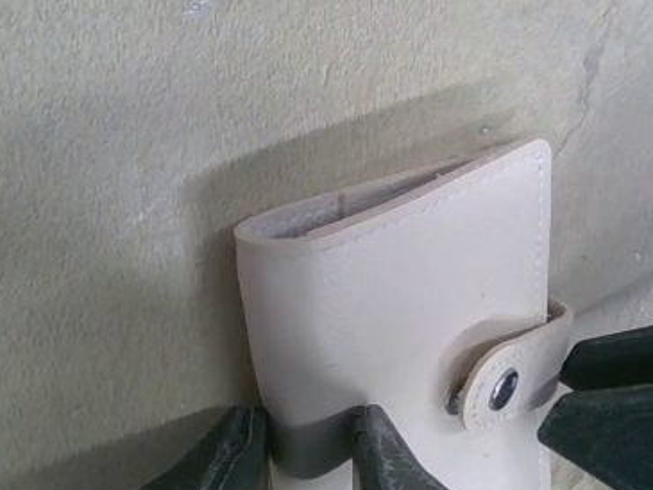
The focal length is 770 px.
Depth-wise, the point at column 353, row 322 or the point at column 467, row 349: which comes first?
Options: the point at column 467, row 349 | the point at column 353, row 322
=> the point at column 353, row 322
Please report the distance between the lens and the point at column 474, row 383.
Options: 24 cm | 16 cm
=> 16 cm
Distance between the point at column 353, row 161 and the point at column 437, row 272 please
=> 3 cm
need distance the point at column 474, row 383 to the point at column 396, row 90
Options: 4 cm | 3 cm | 6 cm | 2 cm
=> 6 cm
